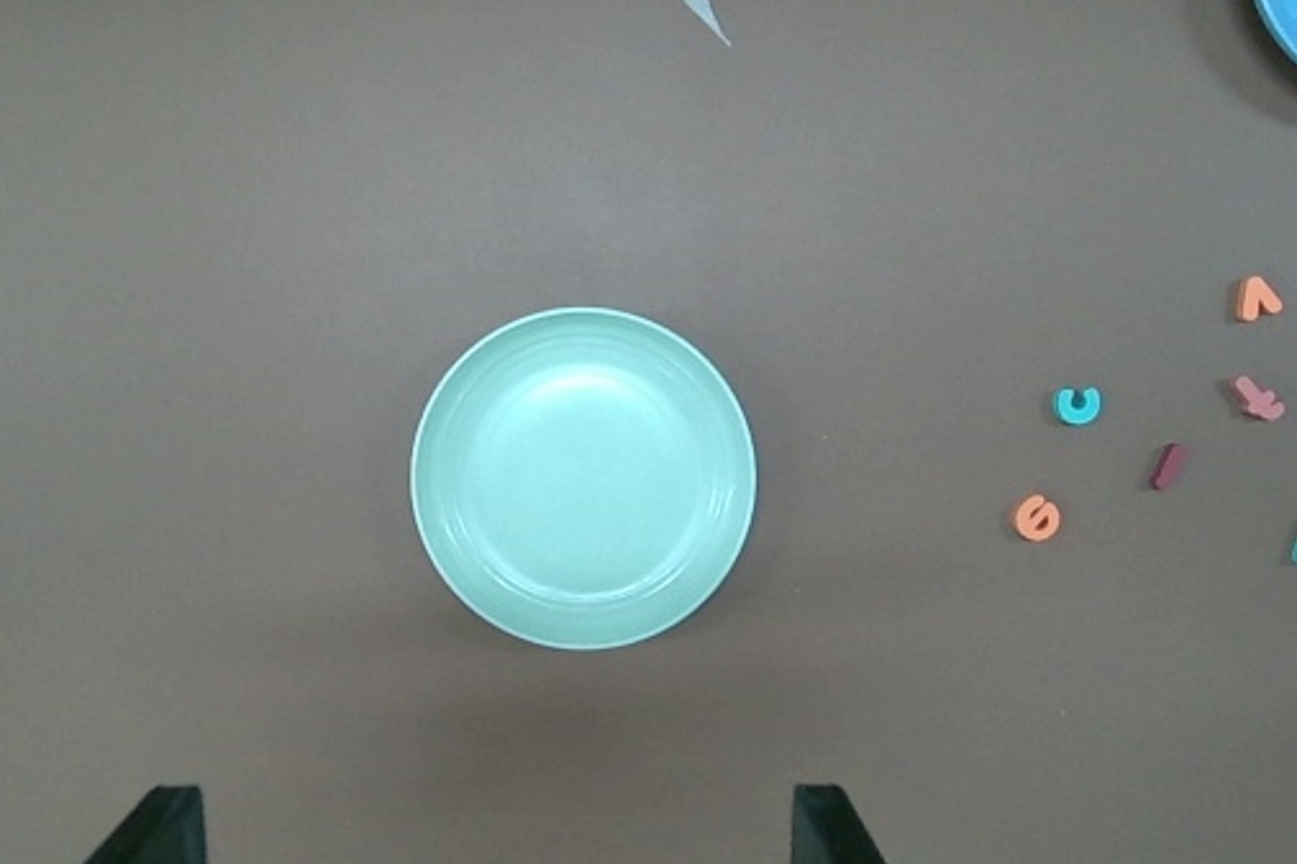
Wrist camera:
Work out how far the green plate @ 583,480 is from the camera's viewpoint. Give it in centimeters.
58.5
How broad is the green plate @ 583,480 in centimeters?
19.8
